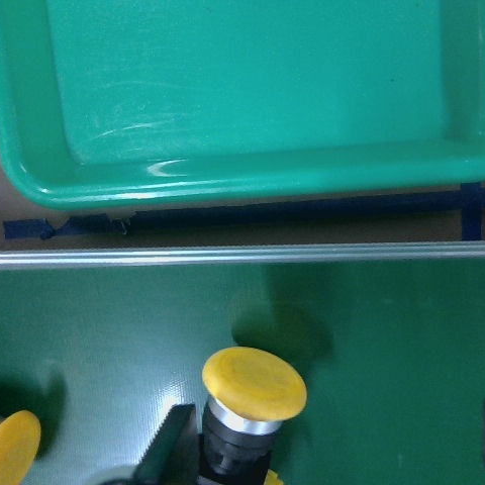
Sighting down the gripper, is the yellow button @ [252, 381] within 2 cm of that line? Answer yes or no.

no

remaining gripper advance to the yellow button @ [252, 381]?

1.2 cm along the approach axis.

